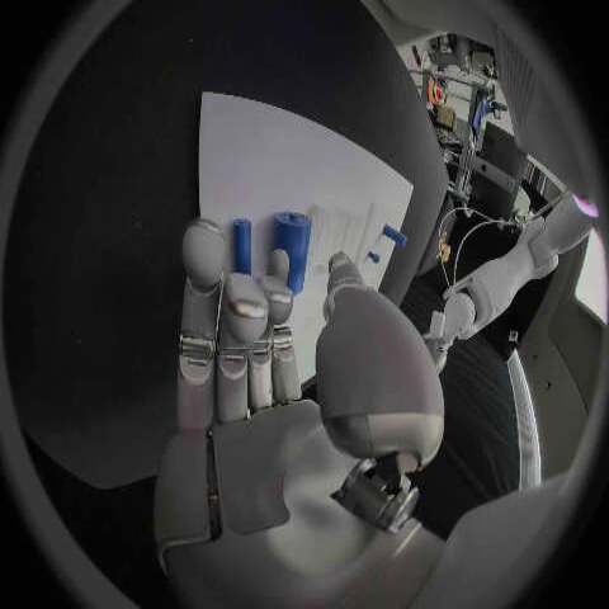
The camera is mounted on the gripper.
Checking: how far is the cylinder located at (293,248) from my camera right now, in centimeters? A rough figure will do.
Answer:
14 cm, roughly.
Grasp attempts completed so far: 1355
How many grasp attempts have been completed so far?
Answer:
So far, 1355 grasp attempts have been completed.
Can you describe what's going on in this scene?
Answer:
A grey robotic hand reaches over a dark table where several blue cylindrical pieces and some pale parts sit on a white sheet. Another robotic arm is visible to the right, with a cluttered workspace in the background. The view is round and curved, as if seen through a fisheye lens.
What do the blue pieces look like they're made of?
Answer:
They look like they are made of plastic.
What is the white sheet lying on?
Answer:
A dark tabletop
